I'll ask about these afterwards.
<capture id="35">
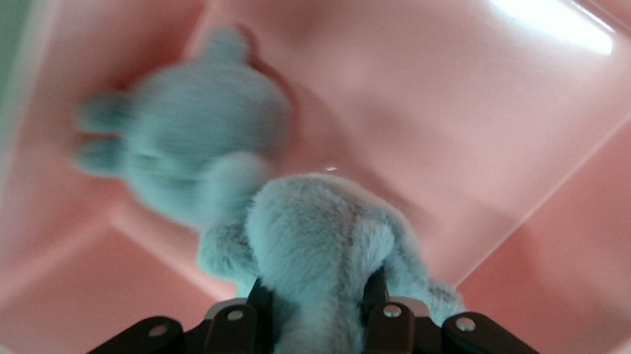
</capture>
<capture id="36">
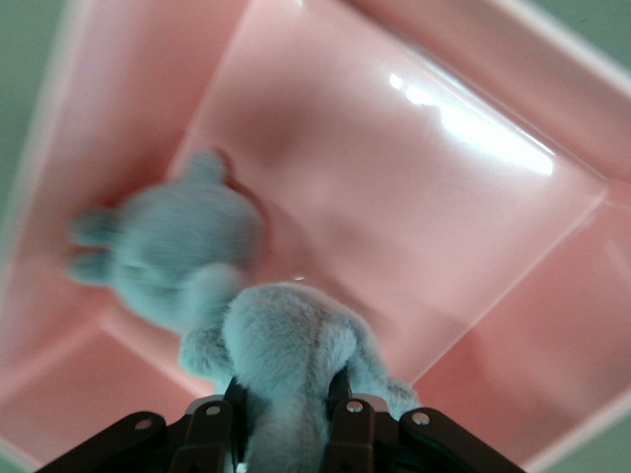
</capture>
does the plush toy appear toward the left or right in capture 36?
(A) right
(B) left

B

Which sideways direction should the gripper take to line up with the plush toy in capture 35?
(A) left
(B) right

A

